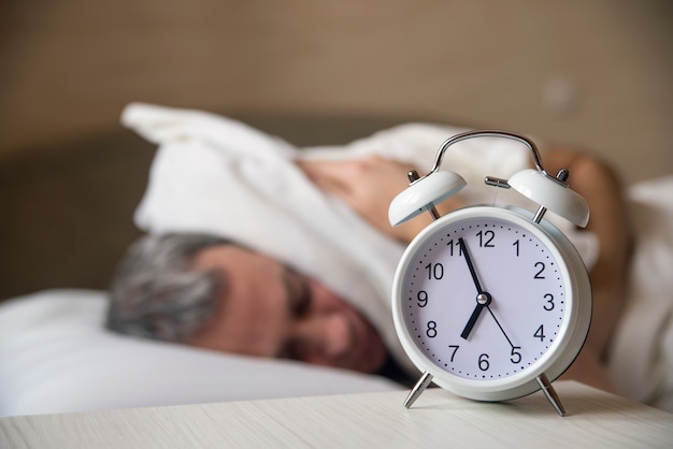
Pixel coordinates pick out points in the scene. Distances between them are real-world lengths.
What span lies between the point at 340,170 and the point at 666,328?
0.70 m

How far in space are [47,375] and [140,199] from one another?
0.97 meters

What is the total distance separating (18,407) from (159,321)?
298 millimetres

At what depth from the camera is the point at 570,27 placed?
8.50 feet

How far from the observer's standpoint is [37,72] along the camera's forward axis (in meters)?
1.93

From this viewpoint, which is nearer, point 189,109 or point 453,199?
point 453,199

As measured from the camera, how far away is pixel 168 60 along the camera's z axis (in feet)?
6.94

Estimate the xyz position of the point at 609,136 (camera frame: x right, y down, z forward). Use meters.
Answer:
(0.98, -0.32, 2.65)

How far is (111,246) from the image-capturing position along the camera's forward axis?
80.7 inches

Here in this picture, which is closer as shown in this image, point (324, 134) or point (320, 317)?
point (320, 317)

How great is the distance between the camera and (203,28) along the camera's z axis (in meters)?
2.15

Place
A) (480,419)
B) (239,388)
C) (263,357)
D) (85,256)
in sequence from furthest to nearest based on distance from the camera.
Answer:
1. (85,256)
2. (263,357)
3. (239,388)
4. (480,419)

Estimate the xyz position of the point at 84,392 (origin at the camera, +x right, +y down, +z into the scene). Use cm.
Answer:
(-36, 24, 106)

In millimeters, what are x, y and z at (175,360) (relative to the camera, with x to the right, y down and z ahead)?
(-258, 218, 1180)

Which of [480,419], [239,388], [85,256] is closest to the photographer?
[480,419]

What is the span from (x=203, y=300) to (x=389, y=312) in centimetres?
35

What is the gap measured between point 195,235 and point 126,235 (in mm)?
701

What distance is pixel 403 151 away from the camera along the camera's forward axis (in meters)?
1.70

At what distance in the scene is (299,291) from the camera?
1387 mm

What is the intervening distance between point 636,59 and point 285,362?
2.03m

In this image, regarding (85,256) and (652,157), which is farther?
(652,157)

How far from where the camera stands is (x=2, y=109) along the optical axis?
189cm

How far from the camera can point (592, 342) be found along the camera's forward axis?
1.31 meters
